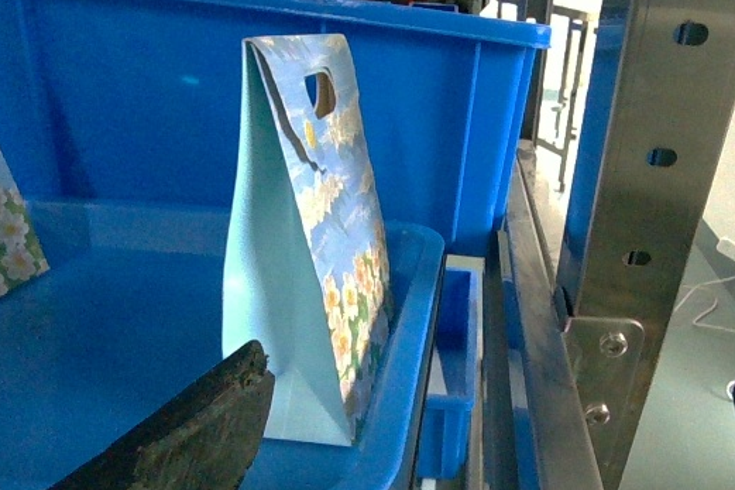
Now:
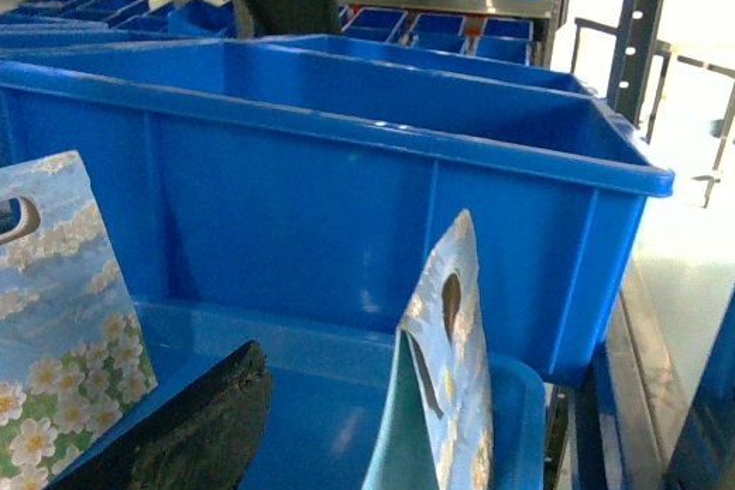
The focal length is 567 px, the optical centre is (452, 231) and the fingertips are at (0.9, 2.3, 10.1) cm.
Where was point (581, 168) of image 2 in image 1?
[462, 23]
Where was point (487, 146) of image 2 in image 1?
[372, 6]
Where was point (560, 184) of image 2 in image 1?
[444, 43]
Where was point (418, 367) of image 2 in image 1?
[265, 81]
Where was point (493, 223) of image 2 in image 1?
[385, 88]
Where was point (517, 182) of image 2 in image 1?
[404, 47]
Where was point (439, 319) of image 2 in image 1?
[297, 74]
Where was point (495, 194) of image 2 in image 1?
[385, 57]
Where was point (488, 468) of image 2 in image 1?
[382, 290]
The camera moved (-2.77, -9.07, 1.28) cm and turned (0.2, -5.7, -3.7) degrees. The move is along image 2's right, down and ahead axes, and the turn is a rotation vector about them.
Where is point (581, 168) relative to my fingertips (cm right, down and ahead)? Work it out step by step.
Same point in image 1: (462, 23)
Lens distortion: small
With the camera's turn undone = (462, 23) rotated by (-0.2, 5.7, 3.7) degrees = (532, 27)
Shift in y = 27 - 168 = -141 px
Pixels from centre = 27 - 231 = -204 px
Depth = (focal length * move down - pixels from centre * move ahead) / shift = (567 * (-9.07) - (-204) * 1.28) / (-141) = (-5142.69 - (-261.12)) / (-141) = -4881.57 / (-141) = 34.6 cm
Right of the camera = (x - centre x) * depth / focal length = (581 - 452) * 34.6 / 567 = 7.9 cm
Down from the camera = (y - centre y) * depth / focal length = (168 - 231) * 34.6 / 567 = -3.8 cm
From the fingertips = (right, down, depth) - fingertips = (7.9, -3.8, 34.6) - (0.9, 2.3, 10.1) = (7.0, -6.1, 24.5) cm
Between the fingers? no
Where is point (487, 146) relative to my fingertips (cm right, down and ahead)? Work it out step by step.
Same point in image 1: (372, 6)
Lens distortion: small
With the camera's turn undone = (372, 6) rotated by (-0.2, 5.7, 3.7) degrees = (443, 7)
Shift in y = 7 - 146 = -139 px
Pixels from centre = 7 - 231 = -224 px
Depth = (focal length * move down - pixels from centre * move ahead) / shift = (567 * (-9.07) - (-224) * 1.28) / (-139) = (-5142.69 - (-286.72)) / (-139) = -4855.97 / (-139) = 34.9 cm
Right of the camera = (x - centre x) * depth / focal length = (487 - 452) * 34.9 / 567 = 2.2 cm
Down from the camera = (y - centre y) * depth / focal length = (146 - 231) * 34.9 / 567 = -5.2 cm
From the fingertips = (right, down, depth) - fingertips = (2.2, -5.2, 34.9) - (0.9, 2.3, 10.1) = (1.3, -7.5, 24.8) cm
Between the fingers? no
